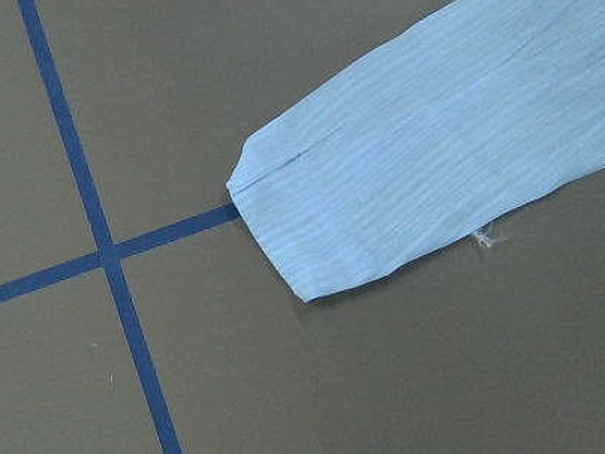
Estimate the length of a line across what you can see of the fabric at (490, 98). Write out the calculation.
True size ~ 12.8 cm
Opposite edges: (433, 13), (553, 189)
Apparent size = sqrt((553 - 433)**2 + (189 - 13)**2) = 213 px
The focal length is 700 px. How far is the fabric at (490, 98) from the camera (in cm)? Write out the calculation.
Distance from the camera = focal length * true size / apparent size = 700 * 12.8 / 213 = 42.1 cm
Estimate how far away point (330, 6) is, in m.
0.430
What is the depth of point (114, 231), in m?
0.413
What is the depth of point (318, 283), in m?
0.400
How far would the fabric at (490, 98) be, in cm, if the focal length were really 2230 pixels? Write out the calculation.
Distance from the camera = focal length * true size / apparent size = 2230 * 12.8 / 213 = 134.0 cm
